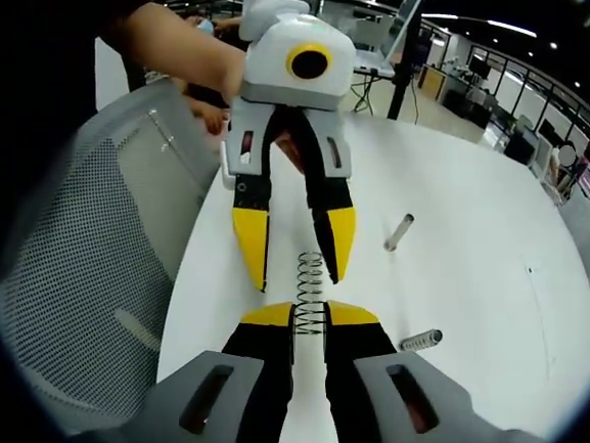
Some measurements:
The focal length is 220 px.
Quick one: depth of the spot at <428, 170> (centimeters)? 37.6 cm
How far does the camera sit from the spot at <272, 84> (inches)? 4.8 in
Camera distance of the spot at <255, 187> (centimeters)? 13.1 cm
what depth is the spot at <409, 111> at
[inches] 111.0 in
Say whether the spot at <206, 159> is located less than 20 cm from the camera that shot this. No
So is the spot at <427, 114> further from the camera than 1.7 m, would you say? Yes
